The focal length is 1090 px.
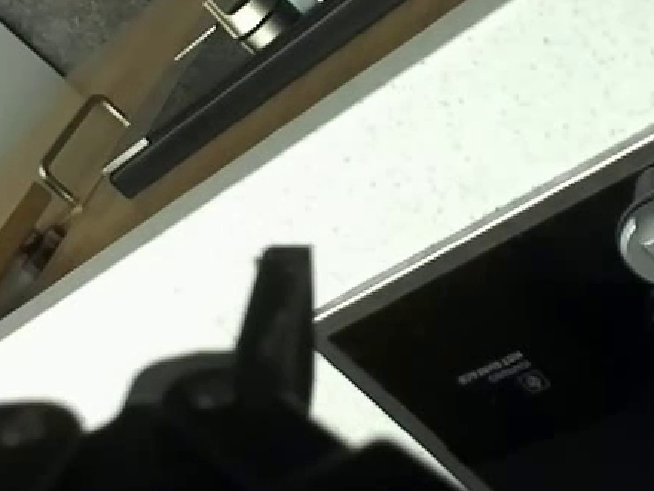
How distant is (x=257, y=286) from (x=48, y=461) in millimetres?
43

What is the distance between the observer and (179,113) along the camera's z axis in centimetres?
61.6

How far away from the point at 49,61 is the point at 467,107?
1299mm

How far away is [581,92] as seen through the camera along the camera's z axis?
377 mm

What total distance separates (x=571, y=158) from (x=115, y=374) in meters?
0.259

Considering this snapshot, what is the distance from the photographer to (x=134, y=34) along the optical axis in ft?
4.151

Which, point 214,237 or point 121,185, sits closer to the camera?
point 214,237

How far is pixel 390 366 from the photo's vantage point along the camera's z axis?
486mm

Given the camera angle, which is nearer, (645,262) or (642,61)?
(642,61)

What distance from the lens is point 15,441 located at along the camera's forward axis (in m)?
0.109

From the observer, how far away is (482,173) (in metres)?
0.411

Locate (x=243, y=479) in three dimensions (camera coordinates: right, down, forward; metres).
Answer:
(-0.008, 0.021, 0.104)

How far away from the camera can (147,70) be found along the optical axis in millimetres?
982

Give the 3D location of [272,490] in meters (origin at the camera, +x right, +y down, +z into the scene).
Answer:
(-0.005, 0.021, 0.097)

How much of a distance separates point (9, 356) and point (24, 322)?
24mm

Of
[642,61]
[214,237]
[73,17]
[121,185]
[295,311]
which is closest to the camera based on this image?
[295,311]

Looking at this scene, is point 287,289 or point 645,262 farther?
point 645,262

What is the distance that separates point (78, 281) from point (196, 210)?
0.293 feet

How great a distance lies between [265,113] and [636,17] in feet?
0.851

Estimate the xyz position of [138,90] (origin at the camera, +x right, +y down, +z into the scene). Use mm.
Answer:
(-161, -135, 942)

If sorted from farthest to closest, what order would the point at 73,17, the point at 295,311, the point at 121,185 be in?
1. the point at 73,17
2. the point at 121,185
3. the point at 295,311

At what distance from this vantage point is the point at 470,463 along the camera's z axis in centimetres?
51.6

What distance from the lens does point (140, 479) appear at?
0.116 m
